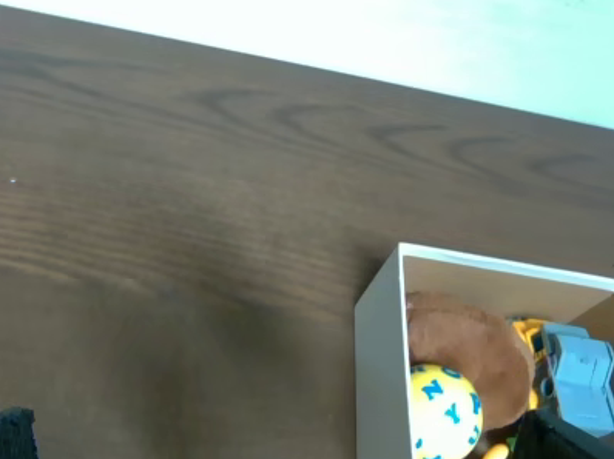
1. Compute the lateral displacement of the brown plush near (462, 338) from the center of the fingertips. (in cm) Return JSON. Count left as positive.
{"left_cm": -13.3}
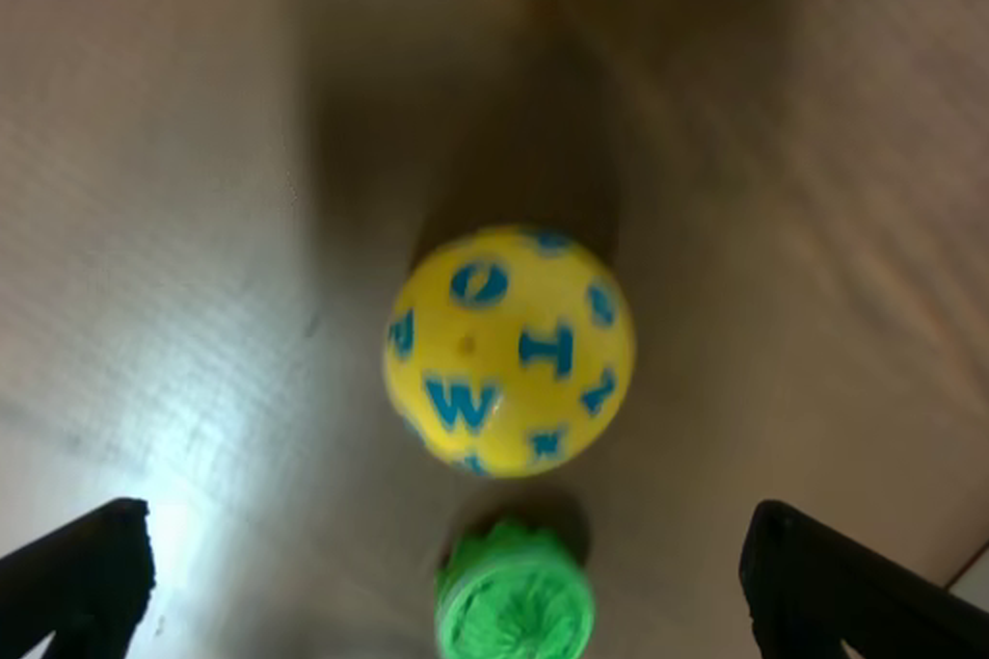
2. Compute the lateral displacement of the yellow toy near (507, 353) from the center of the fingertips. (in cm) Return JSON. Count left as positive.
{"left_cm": -1.7}
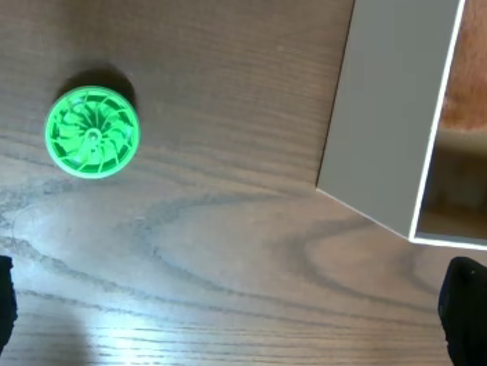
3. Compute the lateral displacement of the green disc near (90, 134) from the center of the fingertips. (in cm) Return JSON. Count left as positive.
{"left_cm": 7.2}
